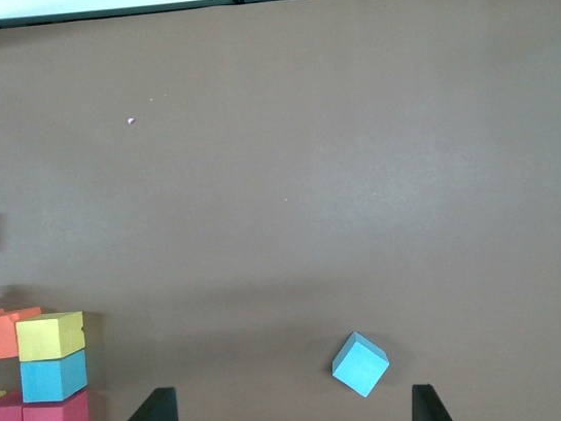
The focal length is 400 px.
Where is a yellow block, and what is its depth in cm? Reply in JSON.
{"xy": [46, 336], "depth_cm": 57.0}
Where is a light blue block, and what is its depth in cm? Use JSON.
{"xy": [54, 380], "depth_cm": 57.1}
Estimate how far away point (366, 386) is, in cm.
56.6
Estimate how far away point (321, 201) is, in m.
0.615
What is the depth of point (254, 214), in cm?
61.9
